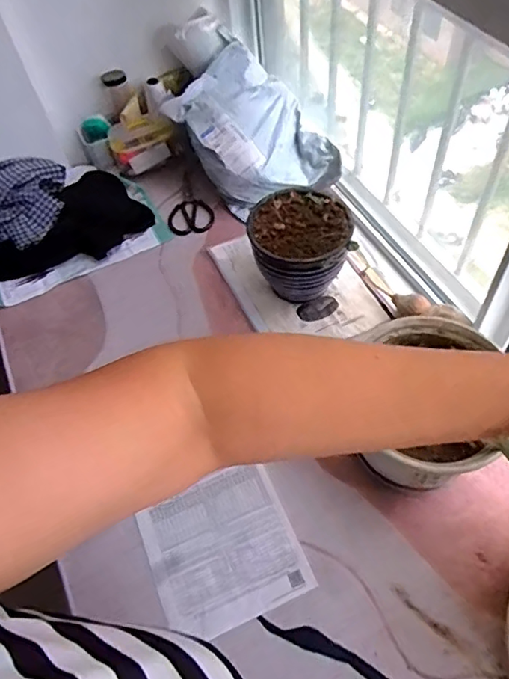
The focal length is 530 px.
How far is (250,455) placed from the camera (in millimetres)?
338

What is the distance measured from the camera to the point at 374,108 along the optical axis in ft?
3.562

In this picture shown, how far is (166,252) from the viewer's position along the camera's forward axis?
1126mm

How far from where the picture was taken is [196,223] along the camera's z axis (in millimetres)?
1157

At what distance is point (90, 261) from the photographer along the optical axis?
1109 millimetres

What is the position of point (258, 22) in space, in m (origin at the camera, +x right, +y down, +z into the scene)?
(0.011, -0.722, 1.201)

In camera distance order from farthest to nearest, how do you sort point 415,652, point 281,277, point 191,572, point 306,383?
point 281,277, point 191,572, point 415,652, point 306,383

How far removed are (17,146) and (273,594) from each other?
1118mm

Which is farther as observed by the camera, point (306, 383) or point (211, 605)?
point (211, 605)

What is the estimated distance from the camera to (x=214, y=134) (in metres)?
1.079

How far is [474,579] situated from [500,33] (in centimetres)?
113.8

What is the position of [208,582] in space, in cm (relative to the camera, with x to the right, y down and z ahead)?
(-6.5, 34.3, 74.3)

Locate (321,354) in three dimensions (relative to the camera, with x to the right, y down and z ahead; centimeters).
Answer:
(3.9, 0.9, 30.5)

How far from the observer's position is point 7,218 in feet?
3.613

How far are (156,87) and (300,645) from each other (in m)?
1.127

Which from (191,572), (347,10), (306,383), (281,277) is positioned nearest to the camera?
(306,383)

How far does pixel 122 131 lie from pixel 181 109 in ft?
0.496

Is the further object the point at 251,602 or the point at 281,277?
the point at 281,277

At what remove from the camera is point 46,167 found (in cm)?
114.0

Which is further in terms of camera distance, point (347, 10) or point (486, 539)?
point (347, 10)

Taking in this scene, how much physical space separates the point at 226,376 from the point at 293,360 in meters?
0.040

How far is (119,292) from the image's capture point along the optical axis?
3.649 feet

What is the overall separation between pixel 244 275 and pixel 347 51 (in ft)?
1.689
